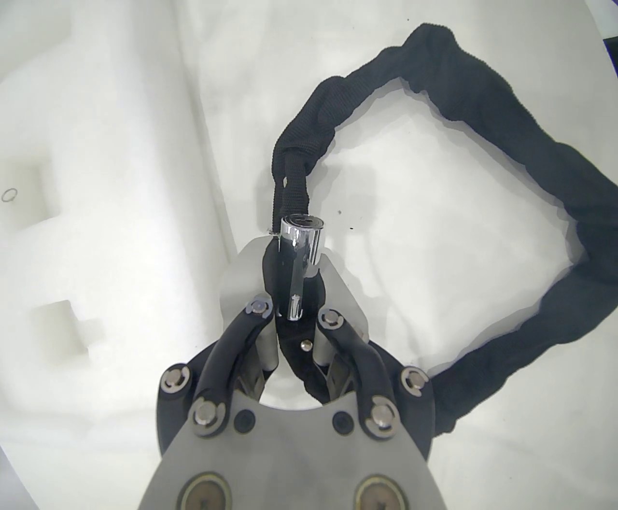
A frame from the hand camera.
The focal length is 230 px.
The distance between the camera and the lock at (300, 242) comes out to 99 millimeters.
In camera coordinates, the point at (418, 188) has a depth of 135 millimeters.
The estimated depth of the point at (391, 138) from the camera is 134 millimeters.
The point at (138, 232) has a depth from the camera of 120 millimeters.
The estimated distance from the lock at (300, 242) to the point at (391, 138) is 91 millimeters.
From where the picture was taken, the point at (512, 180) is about 128 millimeters away.
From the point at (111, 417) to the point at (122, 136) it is 163 millimeters.
